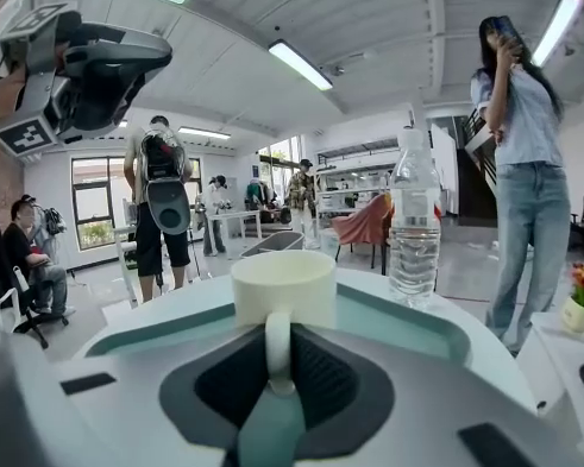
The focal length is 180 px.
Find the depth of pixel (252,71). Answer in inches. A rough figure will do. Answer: 86
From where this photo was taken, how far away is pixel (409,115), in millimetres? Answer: 6450
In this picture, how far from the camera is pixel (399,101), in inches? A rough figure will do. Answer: 114
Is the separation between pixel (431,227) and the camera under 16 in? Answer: yes
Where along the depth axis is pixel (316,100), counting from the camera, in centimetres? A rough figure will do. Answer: 319
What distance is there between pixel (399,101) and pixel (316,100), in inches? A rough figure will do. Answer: 66
